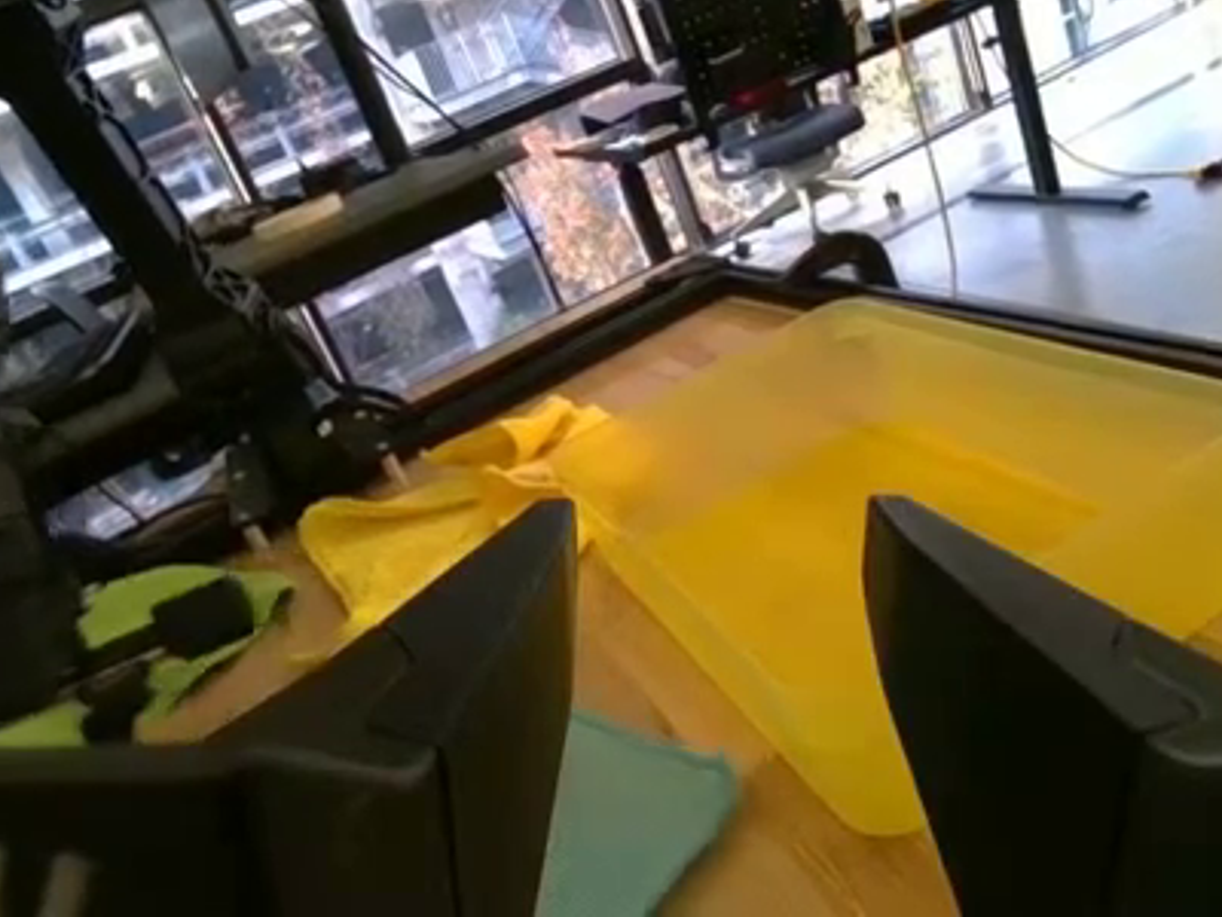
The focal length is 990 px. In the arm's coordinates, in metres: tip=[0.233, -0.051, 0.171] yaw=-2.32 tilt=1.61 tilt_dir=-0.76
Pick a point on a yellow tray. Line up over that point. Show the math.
Yellow tray: pixel (988, 490)
Going straight down, the gripper lands: below the picture
Error right in the picture ≈ 0.088 m
Error up in the picture ≈ 0.298 m
Picture right, in the arm's axes = (cos(yaw), sin(yaw)) = (cos(-2.32), sin(-2.32)) = (-0.681, -0.732)
Picture up, in the arm's axes = (-sin(yaw), cos(yaw)) = (0.732, -0.681)
Move = error right · picture right + error up · picture up = 0.088 · (-0.681, -0.732) + 0.298 · (0.732, -0.681) = (0.158, -0.267) m
New position = tip + move = (0.233, -0.051) + (0.158, -0.267) = (0.391, -0.318) m
Length of the move = √(0.158² + (-0.267)²) = 0.310 m
Lined up to begin with (within 0.02 m)? 0.310 ≥ 0.02, so no
